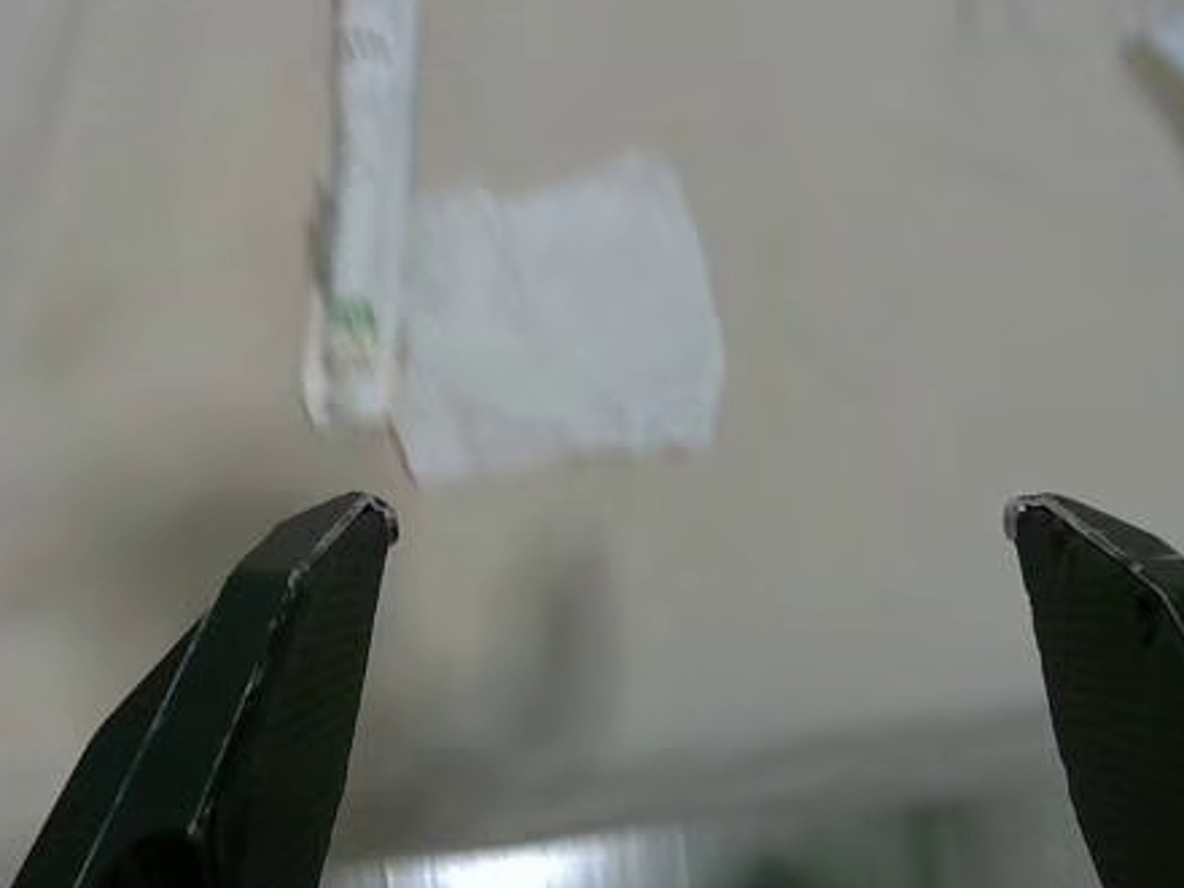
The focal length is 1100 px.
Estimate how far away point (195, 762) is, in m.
0.069
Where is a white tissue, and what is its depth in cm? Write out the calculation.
Pixel: (566, 340)
Edge pixels: (407, 335), (711, 296)
Size in the image = √((711 − 407)² + (335 − 296)²) = 306 px
Physical size ≈ 8.8 cm
Depth = focal length × physical size ÷ size in the image = 1100 × 8.8 ÷ 306 = 31.6 cm
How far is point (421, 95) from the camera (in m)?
0.328
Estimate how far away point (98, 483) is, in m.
0.275
